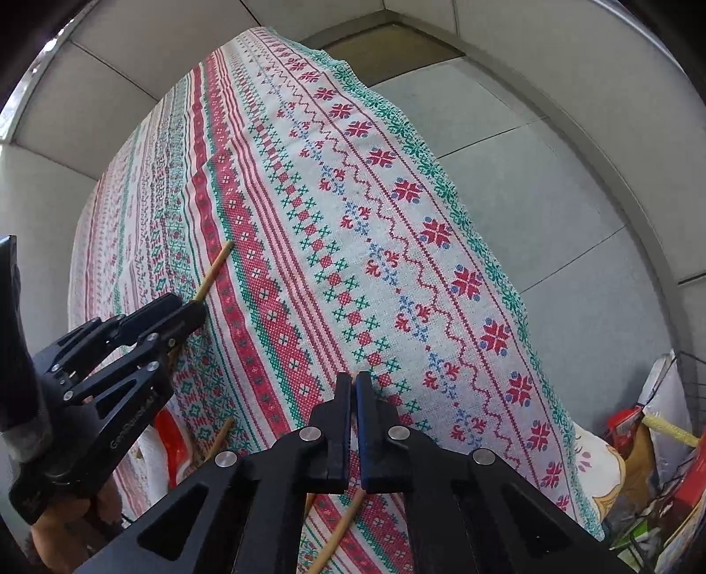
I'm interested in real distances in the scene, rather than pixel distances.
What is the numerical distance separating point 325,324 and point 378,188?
0.260ft

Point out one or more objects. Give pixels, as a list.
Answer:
- black wire rack [692, 358]

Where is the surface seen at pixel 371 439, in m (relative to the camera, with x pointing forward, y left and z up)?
(0.079, -0.005, -0.041)

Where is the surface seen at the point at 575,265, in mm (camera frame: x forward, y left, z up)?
(364, -395, 82)

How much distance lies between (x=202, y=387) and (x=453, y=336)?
6.41 inches

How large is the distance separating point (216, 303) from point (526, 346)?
0.19m

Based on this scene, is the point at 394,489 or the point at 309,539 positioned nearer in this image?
the point at 394,489

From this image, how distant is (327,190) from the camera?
0.15 meters

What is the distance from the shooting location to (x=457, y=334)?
0.392 ft

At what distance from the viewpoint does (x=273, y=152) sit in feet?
0.54

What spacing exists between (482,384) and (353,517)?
0.11 m

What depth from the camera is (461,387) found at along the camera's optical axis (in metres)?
0.12

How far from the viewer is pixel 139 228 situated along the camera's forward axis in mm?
224

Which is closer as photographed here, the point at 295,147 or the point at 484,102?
the point at 295,147

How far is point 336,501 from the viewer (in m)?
0.13

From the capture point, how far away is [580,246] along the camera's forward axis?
362 mm

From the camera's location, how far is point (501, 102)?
0.43m

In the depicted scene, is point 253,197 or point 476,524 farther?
point 253,197
